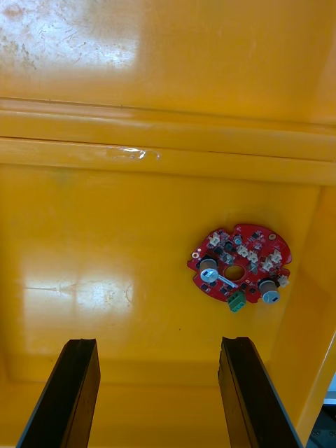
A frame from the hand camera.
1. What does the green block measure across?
About 2.0 centimeters across.
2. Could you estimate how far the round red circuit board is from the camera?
That's 24.5 centimeters.
